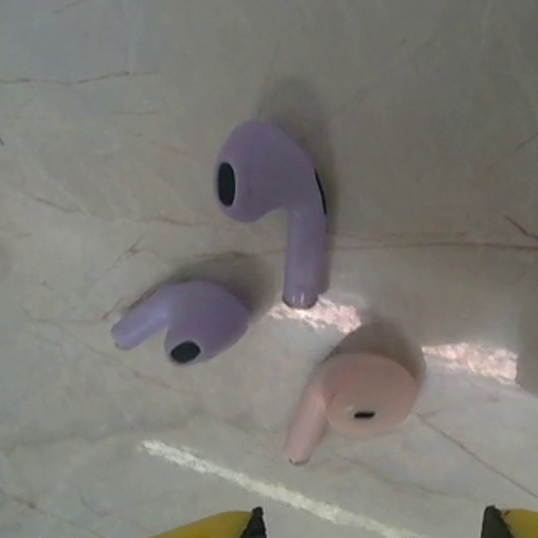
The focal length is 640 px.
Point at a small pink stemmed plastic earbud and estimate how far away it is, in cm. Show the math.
Location: (360, 396)
Endpoints: (329, 358), (358, 435)
Apparent span = sqrt((358 - 329)^2 + (435 - 358)^2) = 82 px
Real span ≈ 1.5 cm
Distance from the camera = focal length * real span / apparent span = 640 * 1.5 / 82 = 11.7 cm
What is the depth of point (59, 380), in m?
0.145
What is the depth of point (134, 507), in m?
0.155
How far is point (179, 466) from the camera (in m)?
0.144
